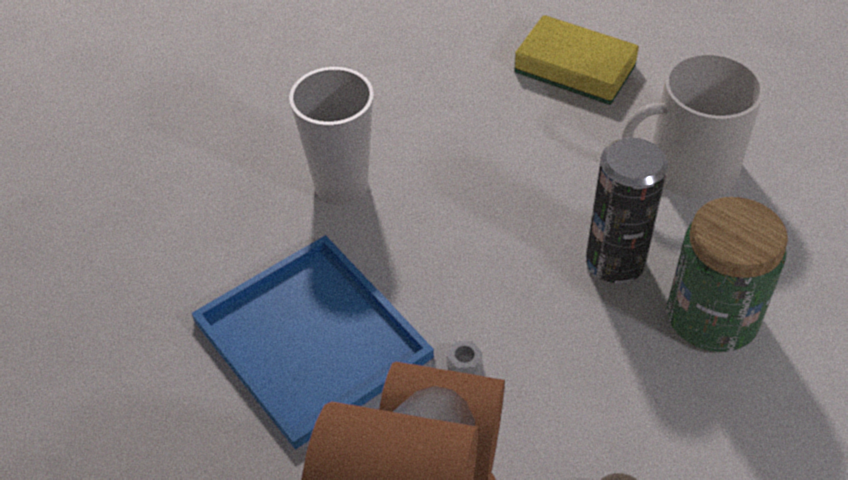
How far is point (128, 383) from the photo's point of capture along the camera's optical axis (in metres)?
0.89

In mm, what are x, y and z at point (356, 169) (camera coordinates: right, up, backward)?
(-61, 63, -976)

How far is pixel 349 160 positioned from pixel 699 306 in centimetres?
32.5

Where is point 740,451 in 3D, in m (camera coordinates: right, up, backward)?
(0.245, -0.164, -0.841)

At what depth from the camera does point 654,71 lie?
112.1 cm

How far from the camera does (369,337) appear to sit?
2.991 ft

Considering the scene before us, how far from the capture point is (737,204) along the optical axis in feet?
2.79

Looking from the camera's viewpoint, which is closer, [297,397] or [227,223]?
[297,397]

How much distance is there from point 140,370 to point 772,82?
68.1cm

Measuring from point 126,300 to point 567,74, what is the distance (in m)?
0.48

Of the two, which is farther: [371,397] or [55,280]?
[55,280]

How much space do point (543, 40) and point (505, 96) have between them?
0.07 m

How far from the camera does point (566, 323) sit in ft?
3.02

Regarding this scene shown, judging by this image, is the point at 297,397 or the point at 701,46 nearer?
the point at 297,397

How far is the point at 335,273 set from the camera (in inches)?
37.63

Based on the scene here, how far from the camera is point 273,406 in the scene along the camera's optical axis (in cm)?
85.9

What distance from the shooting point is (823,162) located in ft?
3.40
